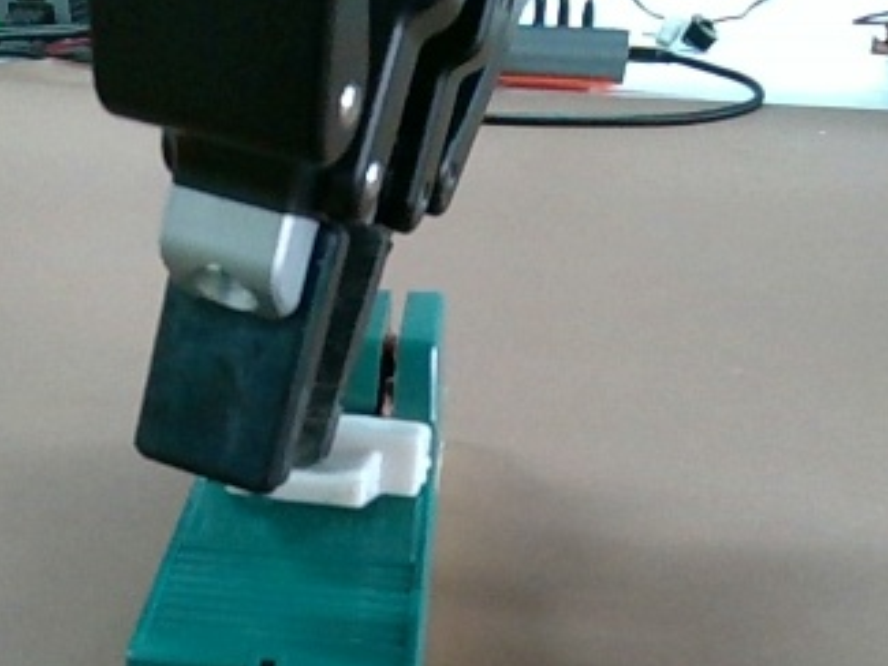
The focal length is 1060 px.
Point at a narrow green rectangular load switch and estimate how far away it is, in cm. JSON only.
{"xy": [277, 653], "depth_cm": 15.6}
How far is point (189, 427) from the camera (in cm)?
15.3
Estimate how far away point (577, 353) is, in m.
0.311
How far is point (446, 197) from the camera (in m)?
0.179
